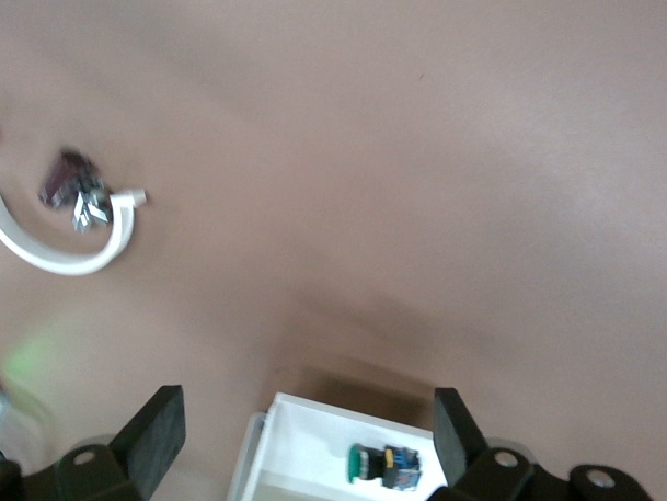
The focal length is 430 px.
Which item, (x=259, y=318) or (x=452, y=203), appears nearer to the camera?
(x=452, y=203)

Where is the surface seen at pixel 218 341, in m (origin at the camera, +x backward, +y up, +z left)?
(-0.532, -0.114, 0.144)

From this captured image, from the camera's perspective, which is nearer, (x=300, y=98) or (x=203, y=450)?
(x=300, y=98)

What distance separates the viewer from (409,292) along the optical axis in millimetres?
476

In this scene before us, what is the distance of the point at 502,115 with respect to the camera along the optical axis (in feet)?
1.26

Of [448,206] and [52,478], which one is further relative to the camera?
[448,206]

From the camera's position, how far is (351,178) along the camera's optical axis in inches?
16.66

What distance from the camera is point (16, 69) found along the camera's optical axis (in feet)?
1.33

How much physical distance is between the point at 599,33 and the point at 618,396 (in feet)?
1.37

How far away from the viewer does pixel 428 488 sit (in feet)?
1.68

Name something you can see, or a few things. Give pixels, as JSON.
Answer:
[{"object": "drawer", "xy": [311, 420]}]

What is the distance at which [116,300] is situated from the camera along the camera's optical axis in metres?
0.52

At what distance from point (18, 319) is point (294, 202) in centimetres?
40.5

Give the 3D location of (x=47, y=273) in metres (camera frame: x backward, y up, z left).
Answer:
(-0.509, -0.028, 0.345)

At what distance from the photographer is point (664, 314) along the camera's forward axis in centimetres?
45.9

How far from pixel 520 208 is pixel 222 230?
31.0cm

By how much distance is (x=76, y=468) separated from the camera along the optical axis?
10.0 cm

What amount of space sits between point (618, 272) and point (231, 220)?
413 mm
